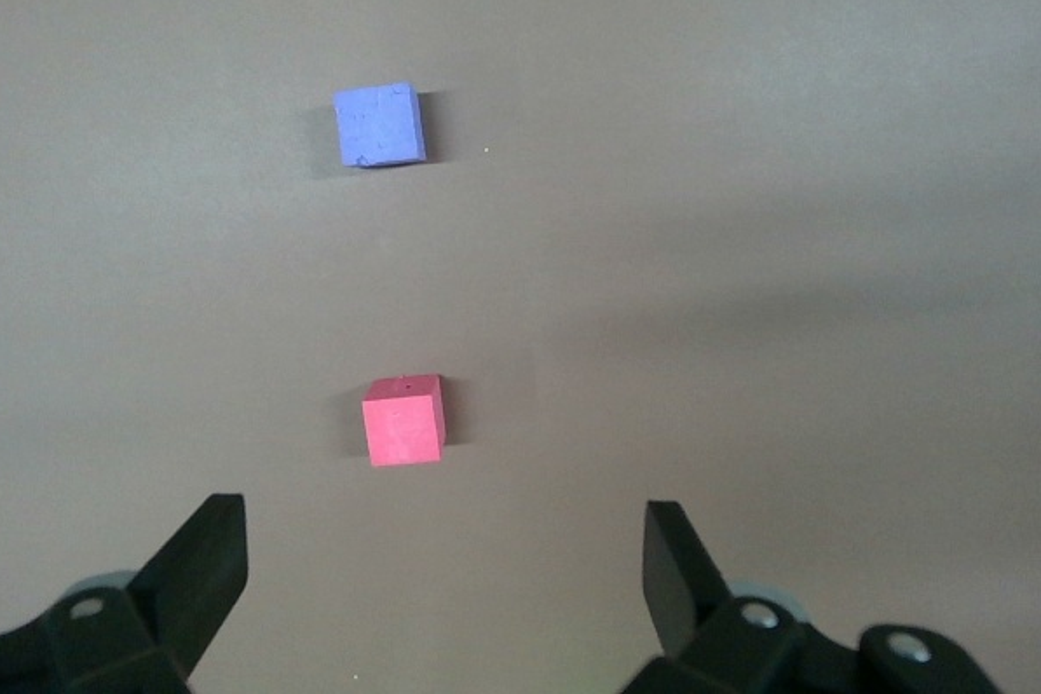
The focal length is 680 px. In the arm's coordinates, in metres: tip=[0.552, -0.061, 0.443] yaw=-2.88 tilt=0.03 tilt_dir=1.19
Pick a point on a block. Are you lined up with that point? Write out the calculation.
Block: at (403, 407)
Spot straight below the gripper: (485, 297)
Gap right in the image ≈ -0.068 m
Gap up in the image ≈ -0.084 m
Image right, in the arm's axes = (cos(yaw), sin(yaw)) = (cos(-2.88), sin(-2.88)) = (-0.966, -0.259)
Image up, in the arm's axes = (-sin(yaw), cos(yaw)) = (0.259, -0.966)
Move = gap right × image right + gap up × image up = -0.068 × (-0.966, -0.259) + (-0.084) × (0.259, -0.966) = (0.044, 0.099) m
New position = tip + move = (0.552, -0.061) + (0.044, 0.099) = (0.596, 0.038) m
Distance to move = √(0.044² + 0.099²) = 0.108 m
Lined up (within 0.02 m)? 0.108 ≥ 0.02, so no
